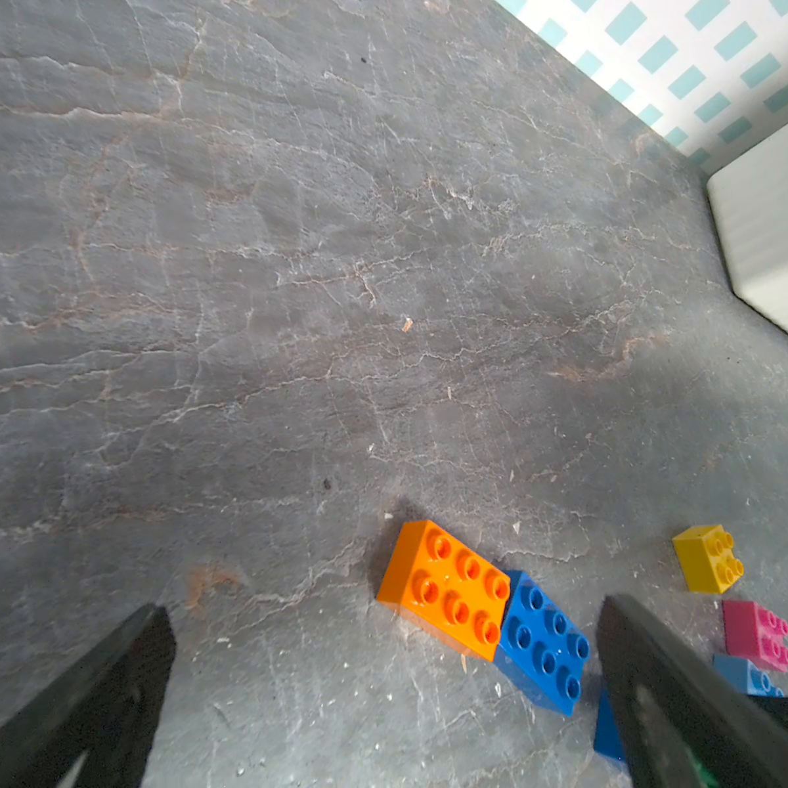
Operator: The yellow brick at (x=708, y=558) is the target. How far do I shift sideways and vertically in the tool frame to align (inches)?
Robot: Right: 8.1 in and down: 5.1 in.
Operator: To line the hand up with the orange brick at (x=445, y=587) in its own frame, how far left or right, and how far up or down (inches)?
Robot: Right: 1.0 in and down: 2.2 in.
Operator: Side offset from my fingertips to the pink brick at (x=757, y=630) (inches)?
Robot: Right: 9.5 in.
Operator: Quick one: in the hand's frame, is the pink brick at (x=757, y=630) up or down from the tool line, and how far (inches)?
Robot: Down: 6.7 in.
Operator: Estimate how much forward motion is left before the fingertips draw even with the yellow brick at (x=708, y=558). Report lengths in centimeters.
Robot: 13.7 cm.
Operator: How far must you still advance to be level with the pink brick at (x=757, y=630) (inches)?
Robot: 4.7 in.
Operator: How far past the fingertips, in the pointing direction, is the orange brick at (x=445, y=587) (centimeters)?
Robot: 5.7 cm.
